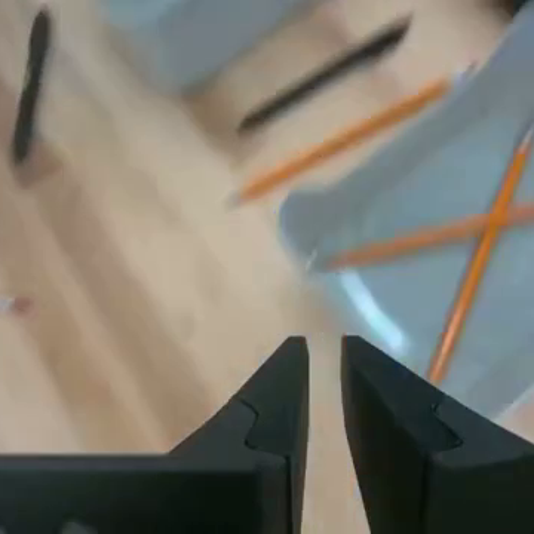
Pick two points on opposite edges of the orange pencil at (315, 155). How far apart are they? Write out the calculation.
Real span ~ 16.9 cm
Endpoints: (233, 200), (450, 84)
Apparent span = sqrt((450 - 233)**2 + (200 - 84)**2) = 246 px
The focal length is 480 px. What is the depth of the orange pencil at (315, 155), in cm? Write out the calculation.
Depth = focal length * real span / apparent span = 480 * 16.9 / 246 = 33.0 cm
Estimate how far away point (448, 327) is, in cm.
27.9
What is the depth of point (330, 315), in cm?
29.6
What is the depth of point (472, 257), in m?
0.293
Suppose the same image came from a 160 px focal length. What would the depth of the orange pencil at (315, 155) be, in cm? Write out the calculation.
Depth = focal length * real span / apparent span = 160 * 16.9 / 246 = 11.0 cm
